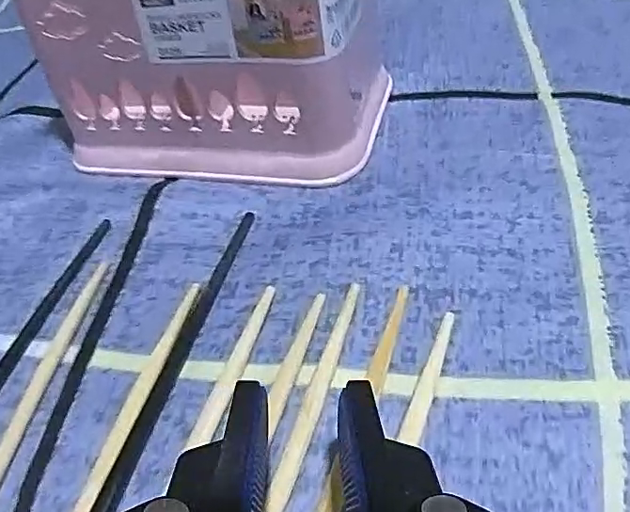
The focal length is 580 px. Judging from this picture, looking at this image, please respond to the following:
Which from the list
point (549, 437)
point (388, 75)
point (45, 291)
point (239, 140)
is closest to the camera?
point (549, 437)

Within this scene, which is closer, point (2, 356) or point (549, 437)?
point (549, 437)

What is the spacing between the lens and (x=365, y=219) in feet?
0.695

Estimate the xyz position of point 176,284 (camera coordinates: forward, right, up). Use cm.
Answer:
(20.4, -5.0, -1.0)

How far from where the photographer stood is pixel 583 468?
0.454 ft

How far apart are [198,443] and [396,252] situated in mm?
92

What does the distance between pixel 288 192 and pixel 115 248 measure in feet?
0.238

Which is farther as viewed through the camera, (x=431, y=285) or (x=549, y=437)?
(x=431, y=285)

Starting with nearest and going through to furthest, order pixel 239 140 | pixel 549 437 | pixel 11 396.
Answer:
1. pixel 549 437
2. pixel 11 396
3. pixel 239 140

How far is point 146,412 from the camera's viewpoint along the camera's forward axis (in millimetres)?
169

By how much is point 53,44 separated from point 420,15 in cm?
21.8

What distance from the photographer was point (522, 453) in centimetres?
14.4

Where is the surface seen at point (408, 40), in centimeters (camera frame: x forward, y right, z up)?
(30.9, 5.3, 12.1)

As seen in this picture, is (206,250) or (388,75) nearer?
(206,250)

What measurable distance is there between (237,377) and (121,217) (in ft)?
0.316

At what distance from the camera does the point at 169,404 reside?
6.70 inches

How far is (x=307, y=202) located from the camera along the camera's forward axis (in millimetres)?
224

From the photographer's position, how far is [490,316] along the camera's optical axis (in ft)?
0.582

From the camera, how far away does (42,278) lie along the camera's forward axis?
0.214m

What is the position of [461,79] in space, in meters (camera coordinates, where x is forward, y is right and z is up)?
(0.274, 0.073, 0.088)

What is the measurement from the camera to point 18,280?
217 mm

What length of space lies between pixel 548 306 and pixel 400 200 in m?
0.070

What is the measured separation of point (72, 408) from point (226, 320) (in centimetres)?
6.0
